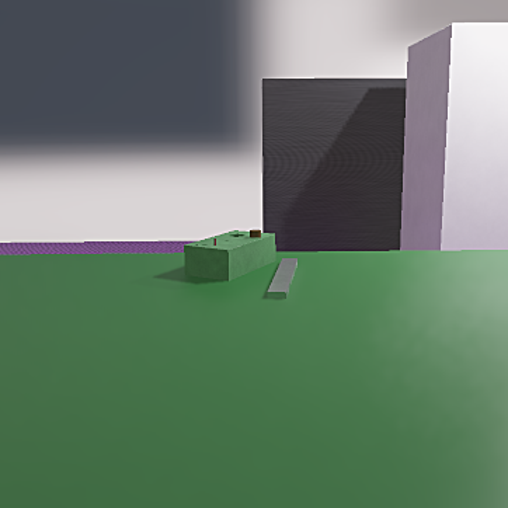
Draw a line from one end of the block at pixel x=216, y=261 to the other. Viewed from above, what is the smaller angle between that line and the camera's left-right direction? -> 60°.
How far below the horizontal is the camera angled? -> 12°.
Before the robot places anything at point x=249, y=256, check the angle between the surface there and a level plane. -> 90°.
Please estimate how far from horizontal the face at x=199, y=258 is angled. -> 90°.
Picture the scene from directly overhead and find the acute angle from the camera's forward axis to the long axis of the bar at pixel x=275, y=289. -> 9°.
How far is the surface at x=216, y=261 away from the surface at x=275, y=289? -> 14.6 centimetres.
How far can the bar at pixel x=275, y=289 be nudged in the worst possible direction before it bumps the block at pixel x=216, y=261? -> 2.0 centimetres.
